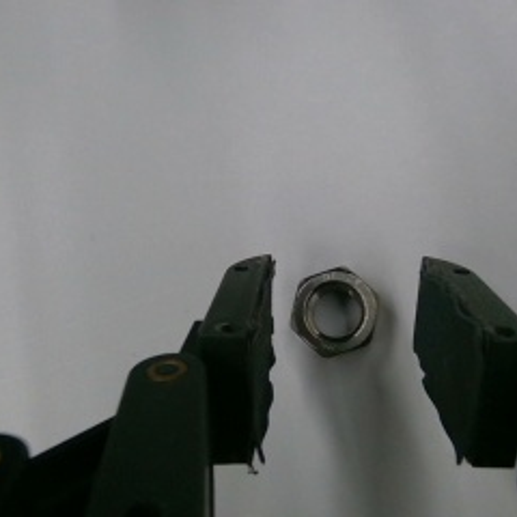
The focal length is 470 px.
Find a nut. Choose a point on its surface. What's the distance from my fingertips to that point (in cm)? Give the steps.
Where the fingertips would meet: pixel (335, 285), depth: about 11.2 cm
Nut: pixel (339, 281), depth: about 11.7 cm
Forward = object depth - fingertip depth = 11.7 - 11.2 = 0.5 cm
Right of the fingertips: about 0.1 cm
Down from the fingertips: about -0.1 cm
Straight-line distance = sqrt(forward^2 + right^2 + down^2) = sqrt(0.5^2 + 0.1^2 + (-0.1)^2) = 0.5 cm
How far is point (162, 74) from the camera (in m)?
0.150
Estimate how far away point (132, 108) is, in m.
0.150
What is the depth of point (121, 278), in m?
0.139
